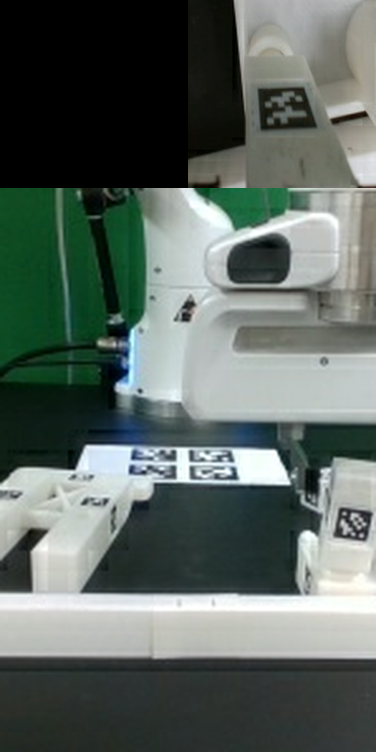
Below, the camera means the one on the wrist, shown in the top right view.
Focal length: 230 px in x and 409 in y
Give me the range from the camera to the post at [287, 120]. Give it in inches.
Its depth is about 3.2 in.
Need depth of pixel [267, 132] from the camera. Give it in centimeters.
About 7.7 cm.
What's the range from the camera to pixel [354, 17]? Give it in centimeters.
Maybe 16.0 cm.
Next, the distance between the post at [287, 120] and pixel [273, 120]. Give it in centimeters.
They're about 0.5 cm apart.
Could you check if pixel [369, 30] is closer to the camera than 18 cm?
yes
